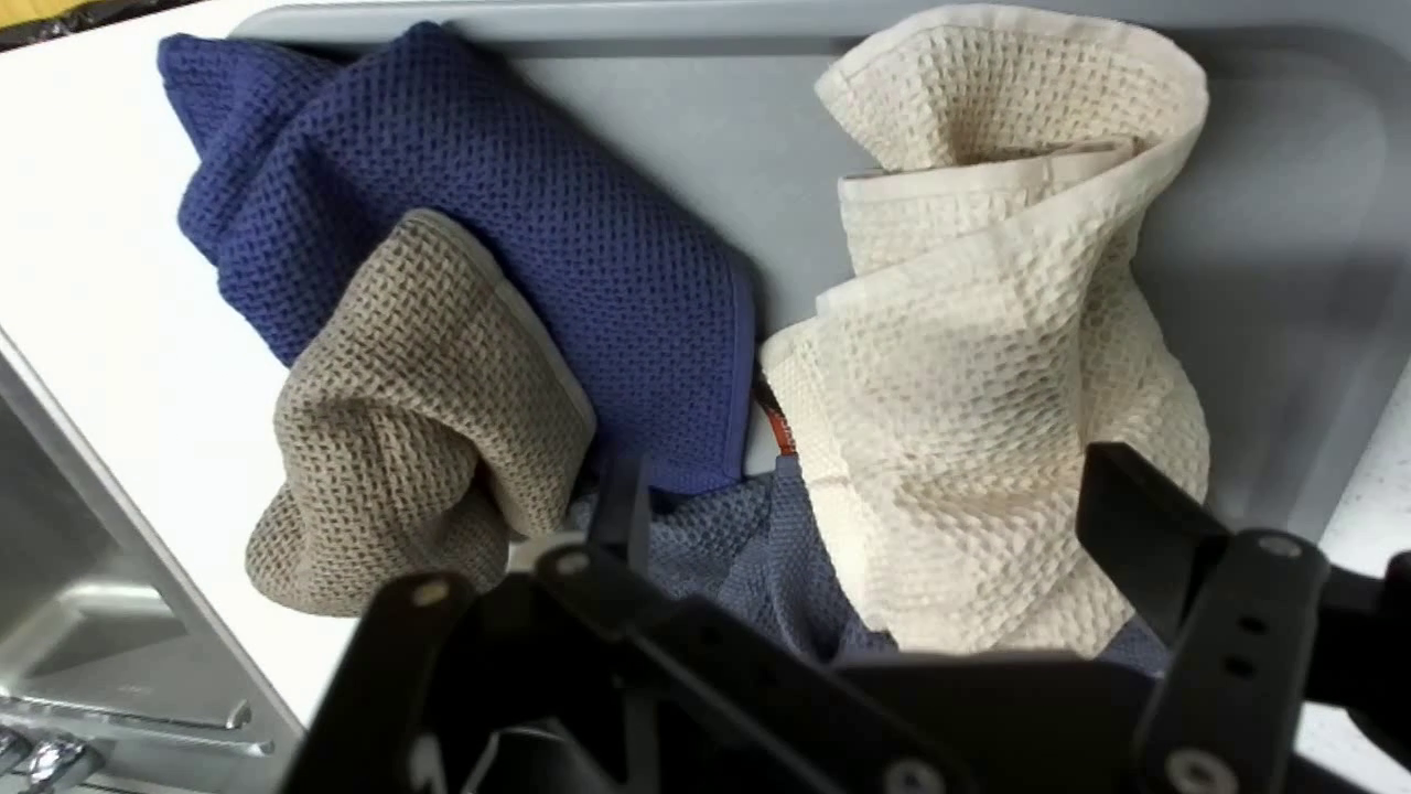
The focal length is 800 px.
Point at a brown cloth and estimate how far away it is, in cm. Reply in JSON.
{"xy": [408, 418], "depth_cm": 28.2}
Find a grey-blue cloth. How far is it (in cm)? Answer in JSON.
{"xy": [711, 540], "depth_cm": 34.2}
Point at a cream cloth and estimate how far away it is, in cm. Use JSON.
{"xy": [982, 408], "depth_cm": 21.7}
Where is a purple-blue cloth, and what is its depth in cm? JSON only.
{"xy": [530, 253], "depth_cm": 27.7}
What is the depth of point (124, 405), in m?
0.45
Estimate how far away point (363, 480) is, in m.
0.28
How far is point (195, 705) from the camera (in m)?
0.70
